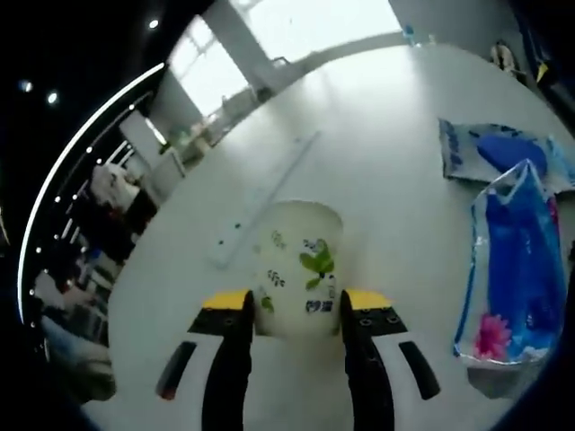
How far apart are the paper cup at (296, 269) and the point at (367, 88) in real space, point to point?
1. 498 mm 2. 266 mm
1

Is the paper cup at (296, 269) nearer to the point the photo was taken from than the point at (387, 74)?
1. Yes 2. No
1

What's the additional depth of the point at (198, 67) compared with the point at (363, 91)?
1. 7021 mm 2. 2097 mm 3. 3837 mm 4. 12846 mm
2

distance from camera to the point at (360, 294)?
1. 94 mm 2. 58 mm
1

Can you tell me which is farther away, the point at (403, 186) or the point at (367, 88)?
1. the point at (403, 186) 2. the point at (367, 88)
2

Report the depth value at the point at (135, 231).
1. 818 mm 2. 1664 mm
2

I need the actual distance from the point at (198, 67) to the point at (387, 74), not the on-screen one.
1. 1494 mm 2. 3732 mm 3. 945 mm 4. 2361 mm
2

